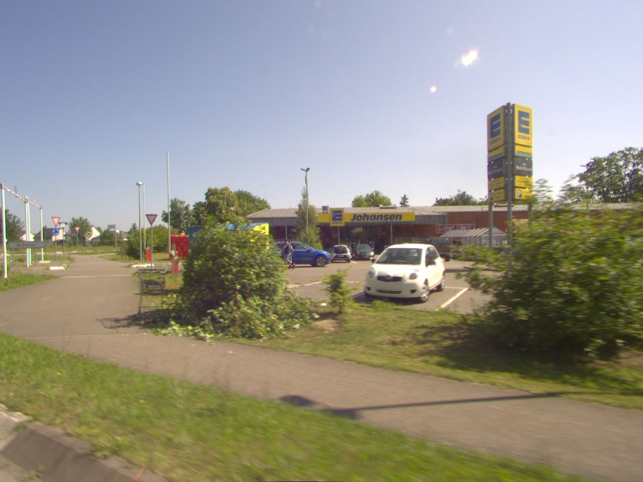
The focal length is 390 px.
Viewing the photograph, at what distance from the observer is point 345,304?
377 inches

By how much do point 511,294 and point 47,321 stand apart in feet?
30.3

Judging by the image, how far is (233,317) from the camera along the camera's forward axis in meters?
7.66

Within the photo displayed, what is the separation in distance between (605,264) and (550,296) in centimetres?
85

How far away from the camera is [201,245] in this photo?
9.38m

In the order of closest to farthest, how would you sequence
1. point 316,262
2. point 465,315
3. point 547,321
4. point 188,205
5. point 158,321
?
1. point 547,321
2. point 158,321
3. point 465,315
4. point 316,262
5. point 188,205

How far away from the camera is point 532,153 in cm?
2100

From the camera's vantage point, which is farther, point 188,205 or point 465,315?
point 188,205

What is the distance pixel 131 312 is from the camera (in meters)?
9.54

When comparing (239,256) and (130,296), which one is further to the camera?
(130,296)

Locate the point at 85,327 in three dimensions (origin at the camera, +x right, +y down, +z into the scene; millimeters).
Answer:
(-4845, 1716, 7827)

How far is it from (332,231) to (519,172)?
115 ft

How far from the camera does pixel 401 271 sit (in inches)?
427

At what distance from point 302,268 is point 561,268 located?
1923 centimetres

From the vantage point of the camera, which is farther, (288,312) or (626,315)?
(288,312)

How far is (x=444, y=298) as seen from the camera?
11959mm

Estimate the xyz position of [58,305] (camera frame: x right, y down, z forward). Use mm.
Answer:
(-7084, 1668, 10239)

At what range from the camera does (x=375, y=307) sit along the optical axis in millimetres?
10024

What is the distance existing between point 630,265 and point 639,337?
1.36 m

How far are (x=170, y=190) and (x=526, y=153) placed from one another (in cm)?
1817

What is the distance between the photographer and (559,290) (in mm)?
7033

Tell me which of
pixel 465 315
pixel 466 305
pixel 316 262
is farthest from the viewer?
pixel 316 262

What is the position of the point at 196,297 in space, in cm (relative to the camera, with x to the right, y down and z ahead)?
(-290, 126, 897)
